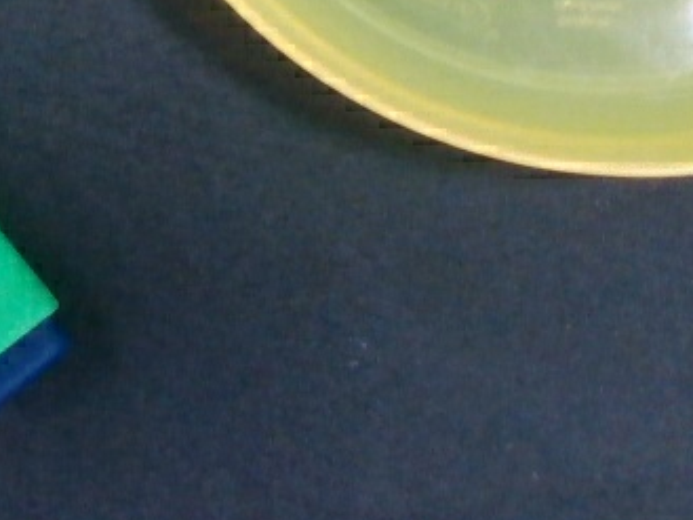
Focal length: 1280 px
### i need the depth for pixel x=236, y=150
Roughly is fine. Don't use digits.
Twenty-three centimetres

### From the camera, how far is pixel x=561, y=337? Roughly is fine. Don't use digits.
Twenty-three centimetres

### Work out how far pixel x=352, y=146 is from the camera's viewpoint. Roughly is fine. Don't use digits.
Twenty-three centimetres

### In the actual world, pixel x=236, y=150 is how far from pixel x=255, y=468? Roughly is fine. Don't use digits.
Six centimetres

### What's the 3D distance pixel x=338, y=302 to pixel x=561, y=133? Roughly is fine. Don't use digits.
Five centimetres

